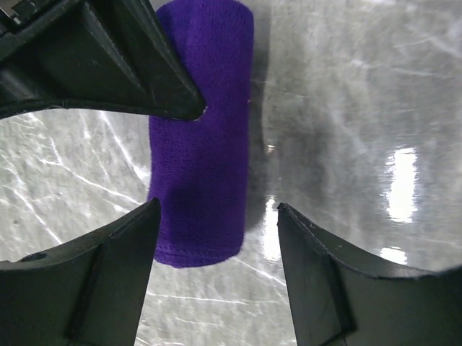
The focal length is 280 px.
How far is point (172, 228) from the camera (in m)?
0.158
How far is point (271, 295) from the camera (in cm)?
21.8
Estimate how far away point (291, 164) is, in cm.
19.9
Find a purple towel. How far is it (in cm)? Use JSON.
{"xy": [201, 155], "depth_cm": 15.8}
